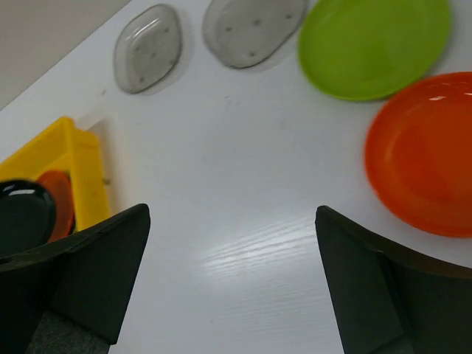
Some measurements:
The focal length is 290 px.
Q1. In a left-to-right mirrored copy of this picture, which half holds the green plate located at (364, 49): right or left?
A1. Left

Q2. For someone being photographed and looking back at this camera, is the green plate located at (364, 49) on their left or right?
A2. Left

